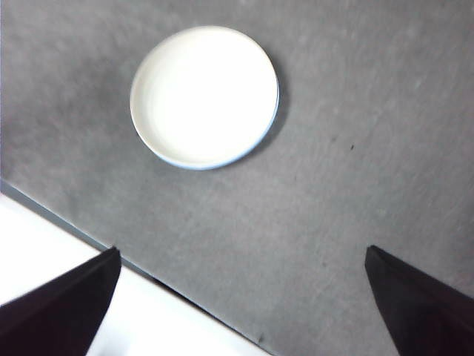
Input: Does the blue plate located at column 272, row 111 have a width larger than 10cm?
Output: yes
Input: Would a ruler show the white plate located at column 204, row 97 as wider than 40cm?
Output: no
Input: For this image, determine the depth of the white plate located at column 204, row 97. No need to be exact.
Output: about 48cm
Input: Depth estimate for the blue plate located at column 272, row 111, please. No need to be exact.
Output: about 43cm
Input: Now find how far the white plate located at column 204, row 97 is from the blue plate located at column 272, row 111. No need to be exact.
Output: about 11cm
